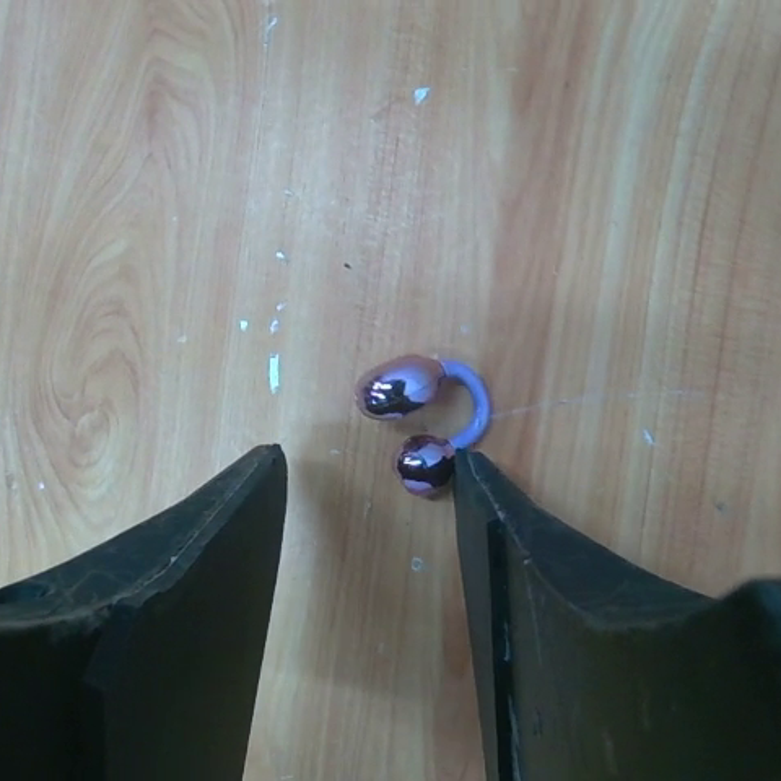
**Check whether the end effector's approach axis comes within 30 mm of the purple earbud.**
Yes

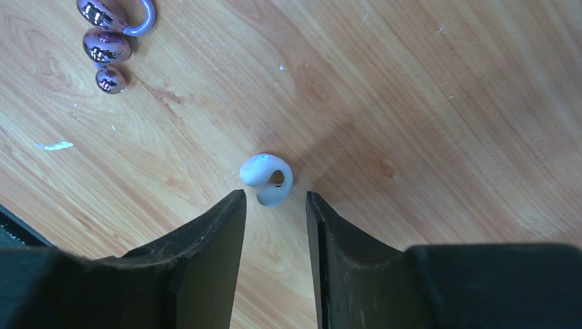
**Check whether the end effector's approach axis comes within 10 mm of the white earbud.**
No

